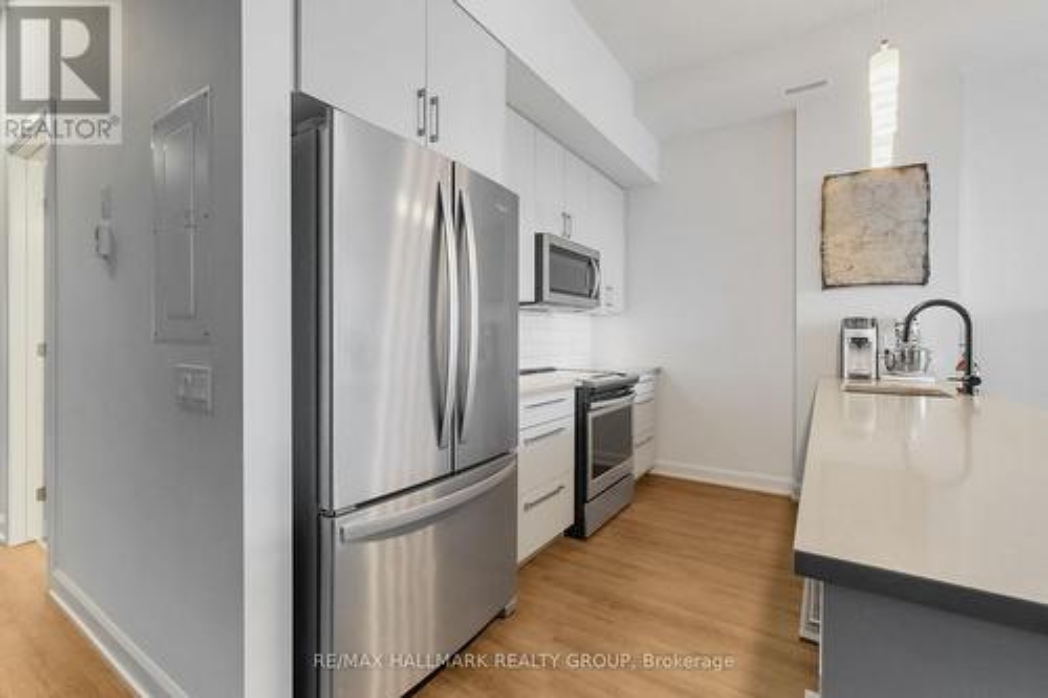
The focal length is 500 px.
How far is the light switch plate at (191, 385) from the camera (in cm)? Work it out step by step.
Edge pixels: (193, 364), (193, 411)
Real size ~ 12.9 cm
Apparent size = 411 - 364 = 47 px
Depth = focal length * real size / apparent size = 500 * 12.9 / 47 = 137.2 cm
